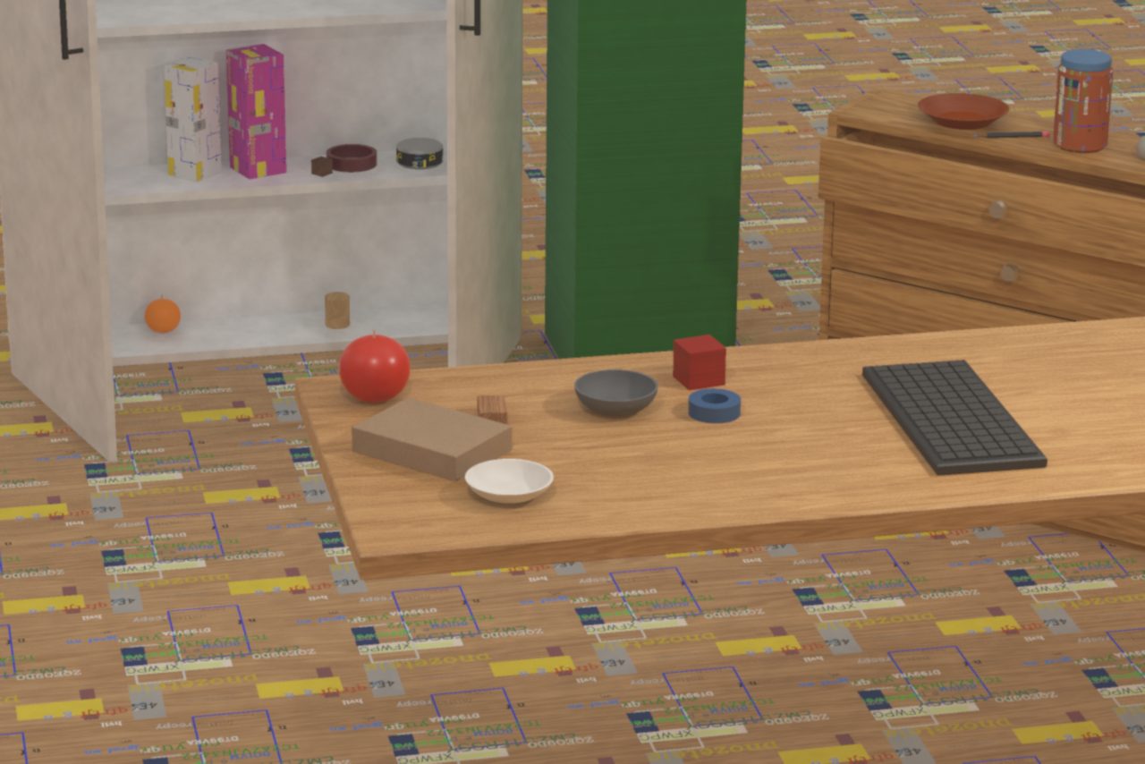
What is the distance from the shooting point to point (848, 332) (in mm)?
5271

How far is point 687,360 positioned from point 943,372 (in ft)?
1.012

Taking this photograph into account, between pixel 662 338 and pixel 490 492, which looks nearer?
pixel 490 492

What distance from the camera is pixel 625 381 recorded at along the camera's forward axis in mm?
3843

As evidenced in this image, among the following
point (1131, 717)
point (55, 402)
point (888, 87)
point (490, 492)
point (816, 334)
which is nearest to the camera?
point (490, 492)

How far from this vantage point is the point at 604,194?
560.3cm

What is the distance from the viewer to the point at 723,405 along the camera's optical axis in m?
3.776

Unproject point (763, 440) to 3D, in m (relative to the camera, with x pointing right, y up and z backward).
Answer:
(0.220, -0.067, -3.731)

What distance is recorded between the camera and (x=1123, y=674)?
4.731 metres

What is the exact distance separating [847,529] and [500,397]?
477 mm

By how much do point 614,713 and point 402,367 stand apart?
0.978 metres

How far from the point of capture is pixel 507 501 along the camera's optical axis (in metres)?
3.541

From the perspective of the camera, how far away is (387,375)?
3782 millimetres

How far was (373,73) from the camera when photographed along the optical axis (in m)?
5.859

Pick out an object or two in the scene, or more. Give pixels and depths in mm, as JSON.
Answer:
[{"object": "block", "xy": [699, 362], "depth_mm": 3859}]

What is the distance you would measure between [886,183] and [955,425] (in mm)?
1389

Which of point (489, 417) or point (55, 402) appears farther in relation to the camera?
point (55, 402)

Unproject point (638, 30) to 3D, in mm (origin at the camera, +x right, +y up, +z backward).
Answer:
(112, 596, -5504)
